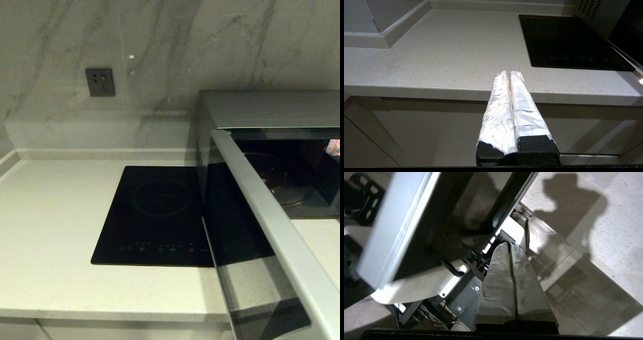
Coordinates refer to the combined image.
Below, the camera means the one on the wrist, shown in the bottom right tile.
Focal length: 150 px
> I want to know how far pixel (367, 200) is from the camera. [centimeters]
46.5 cm
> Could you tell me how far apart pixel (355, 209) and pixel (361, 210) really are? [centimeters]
1.5 cm
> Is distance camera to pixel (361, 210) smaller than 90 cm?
Yes
